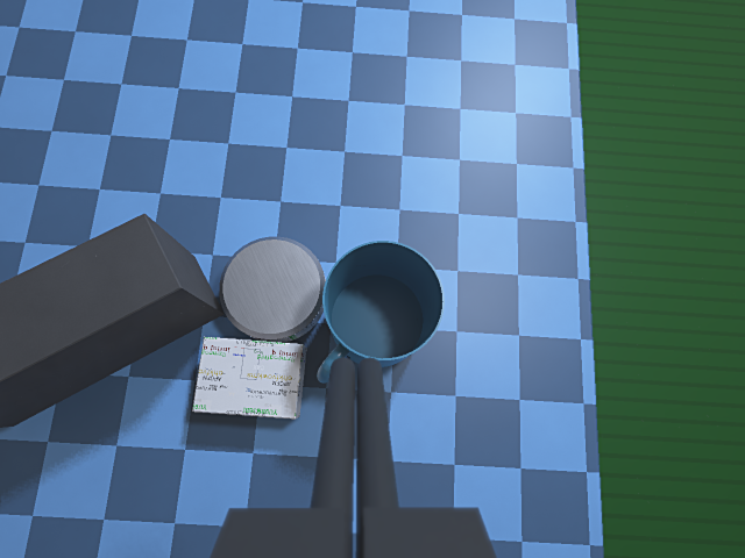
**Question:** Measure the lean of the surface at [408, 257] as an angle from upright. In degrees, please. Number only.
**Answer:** 0

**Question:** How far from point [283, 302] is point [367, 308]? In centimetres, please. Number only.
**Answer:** 7.3

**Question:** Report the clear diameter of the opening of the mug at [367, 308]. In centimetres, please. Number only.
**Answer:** 7.9

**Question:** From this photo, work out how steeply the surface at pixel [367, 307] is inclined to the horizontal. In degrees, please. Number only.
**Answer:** 0

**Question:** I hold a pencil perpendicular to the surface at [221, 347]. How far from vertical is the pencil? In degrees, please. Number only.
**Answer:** 0

